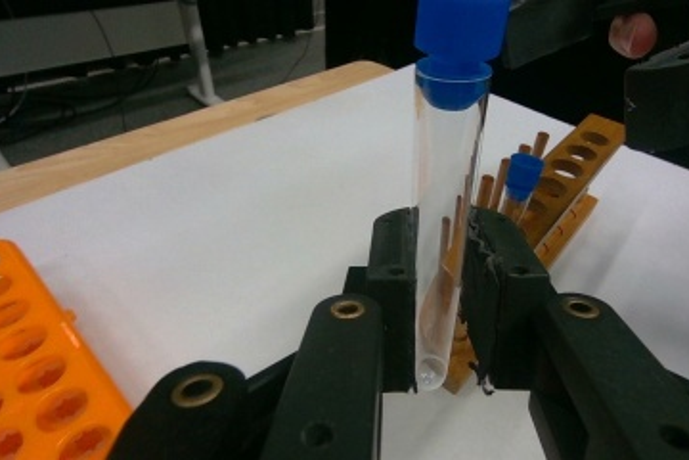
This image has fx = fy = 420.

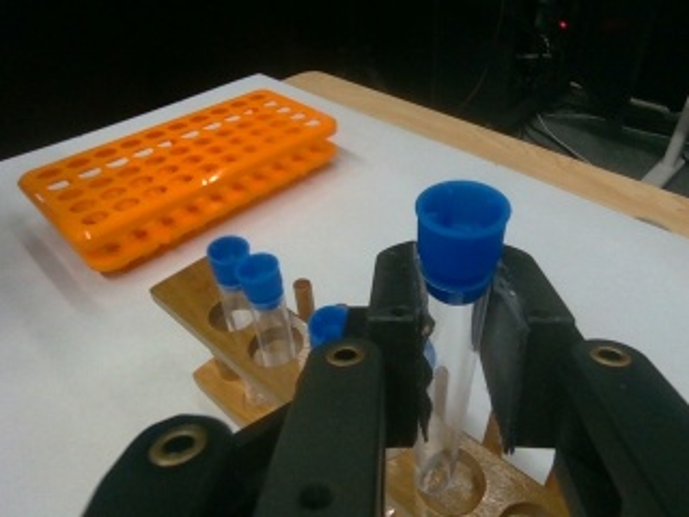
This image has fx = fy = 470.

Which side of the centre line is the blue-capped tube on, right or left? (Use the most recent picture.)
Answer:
right
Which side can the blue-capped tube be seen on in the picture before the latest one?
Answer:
right
